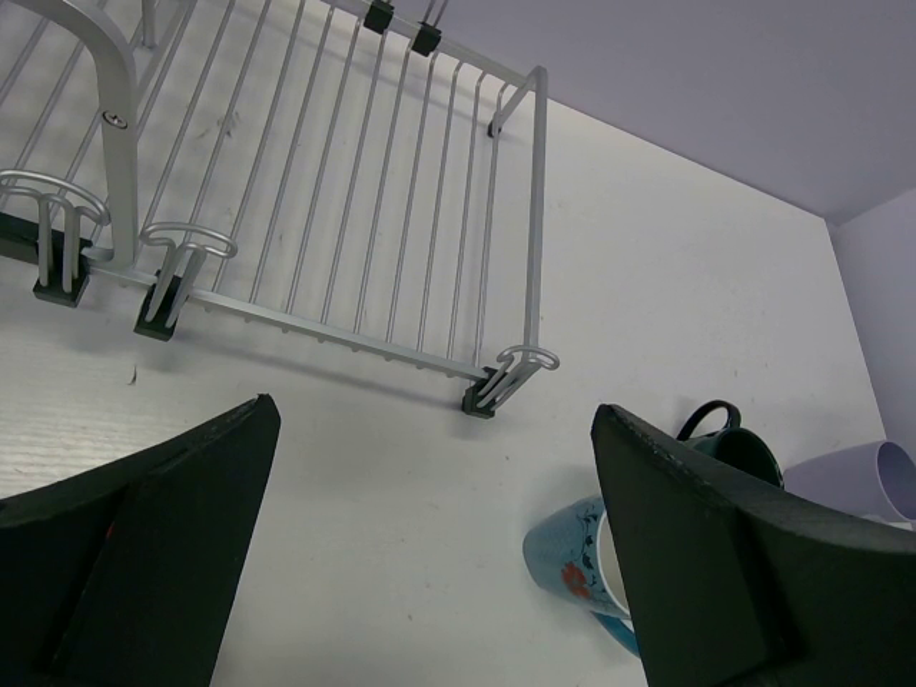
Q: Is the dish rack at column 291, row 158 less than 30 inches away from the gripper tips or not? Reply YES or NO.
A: YES
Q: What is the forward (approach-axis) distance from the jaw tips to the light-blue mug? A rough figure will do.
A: 2 inches
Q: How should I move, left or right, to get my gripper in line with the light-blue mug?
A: right
